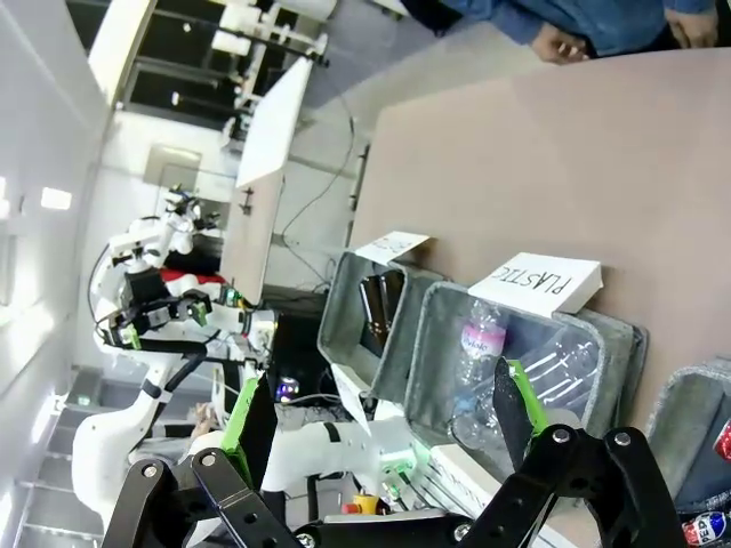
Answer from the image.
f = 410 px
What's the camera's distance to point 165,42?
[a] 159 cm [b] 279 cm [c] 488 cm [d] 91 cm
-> [c] 488 cm
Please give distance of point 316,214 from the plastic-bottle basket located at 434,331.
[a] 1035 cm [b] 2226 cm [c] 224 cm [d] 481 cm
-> [c] 224 cm
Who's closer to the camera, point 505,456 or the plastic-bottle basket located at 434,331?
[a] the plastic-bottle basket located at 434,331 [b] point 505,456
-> [b] point 505,456
